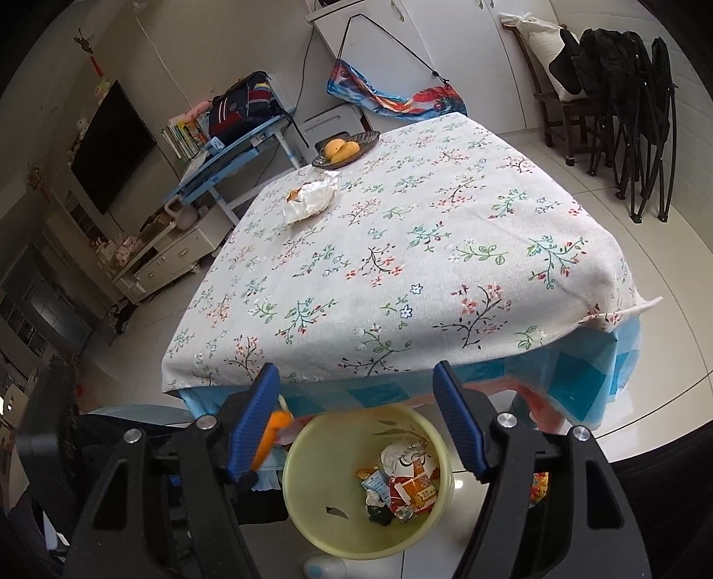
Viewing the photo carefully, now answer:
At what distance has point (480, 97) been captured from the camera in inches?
37.05

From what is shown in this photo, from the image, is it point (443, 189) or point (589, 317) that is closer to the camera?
point (589, 317)

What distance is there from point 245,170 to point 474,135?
1.596m

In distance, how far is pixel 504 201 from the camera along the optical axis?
207mm

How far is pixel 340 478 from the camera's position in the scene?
0.403 m

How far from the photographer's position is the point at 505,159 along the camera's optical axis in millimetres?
257

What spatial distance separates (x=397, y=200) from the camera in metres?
0.295

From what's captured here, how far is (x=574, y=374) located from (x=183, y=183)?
1.562m

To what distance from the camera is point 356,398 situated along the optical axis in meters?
0.291

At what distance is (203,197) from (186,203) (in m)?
0.400

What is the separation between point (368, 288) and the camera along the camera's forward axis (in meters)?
0.212

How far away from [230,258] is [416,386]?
333mm

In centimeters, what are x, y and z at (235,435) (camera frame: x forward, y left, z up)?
(7.1, 3.7, -4.2)

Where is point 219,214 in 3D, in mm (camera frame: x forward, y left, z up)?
(1609, 912, 561)

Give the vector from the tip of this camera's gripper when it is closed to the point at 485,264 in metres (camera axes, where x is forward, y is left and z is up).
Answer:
(0.044, -0.087, 0.060)

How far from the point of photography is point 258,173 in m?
1.538

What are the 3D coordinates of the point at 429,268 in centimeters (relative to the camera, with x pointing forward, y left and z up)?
(19.6, -5.3, 2.2)

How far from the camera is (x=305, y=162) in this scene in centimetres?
136.2

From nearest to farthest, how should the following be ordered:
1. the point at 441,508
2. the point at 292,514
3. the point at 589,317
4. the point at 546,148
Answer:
1. the point at 589,317
2. the point at 441,508
3. the point at 292,514
4. the point at 546,148

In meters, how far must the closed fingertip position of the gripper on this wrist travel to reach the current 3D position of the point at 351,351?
0.072

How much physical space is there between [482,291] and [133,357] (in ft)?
7.478

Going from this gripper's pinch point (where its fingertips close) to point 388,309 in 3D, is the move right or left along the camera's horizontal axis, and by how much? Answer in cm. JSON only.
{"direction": "right", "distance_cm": 2.1}

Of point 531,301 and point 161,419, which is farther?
point 161,419

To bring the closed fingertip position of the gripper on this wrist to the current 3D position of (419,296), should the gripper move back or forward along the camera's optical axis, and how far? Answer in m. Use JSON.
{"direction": "forward", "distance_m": 0.053}

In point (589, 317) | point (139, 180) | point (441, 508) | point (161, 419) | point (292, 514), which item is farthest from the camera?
point (139, 180)

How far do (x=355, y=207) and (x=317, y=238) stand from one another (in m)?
0.064

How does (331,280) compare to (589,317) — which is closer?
(589,317)
